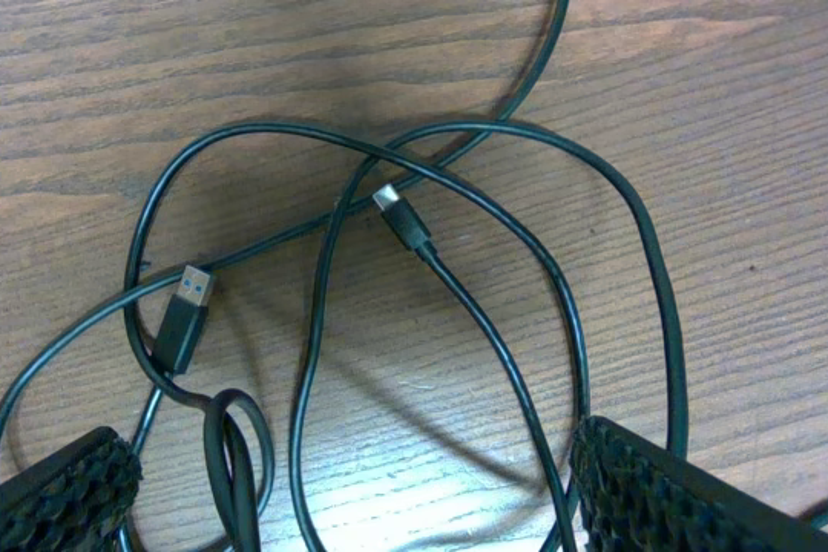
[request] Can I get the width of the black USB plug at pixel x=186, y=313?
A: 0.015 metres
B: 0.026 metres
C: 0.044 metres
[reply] A
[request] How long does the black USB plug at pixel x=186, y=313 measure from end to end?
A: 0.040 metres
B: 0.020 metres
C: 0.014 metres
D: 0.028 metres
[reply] A
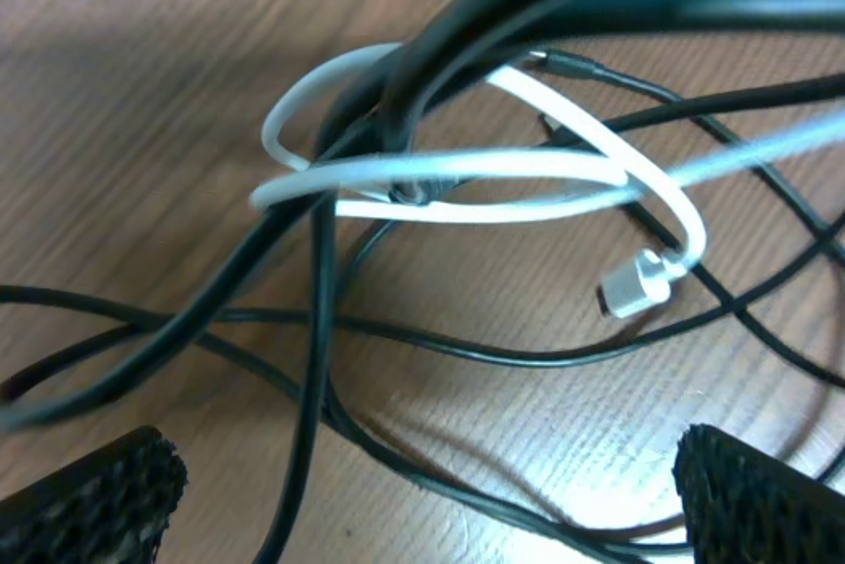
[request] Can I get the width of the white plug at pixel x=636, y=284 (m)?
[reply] 0.018 metres
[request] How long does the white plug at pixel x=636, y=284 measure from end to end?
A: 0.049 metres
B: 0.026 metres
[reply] B
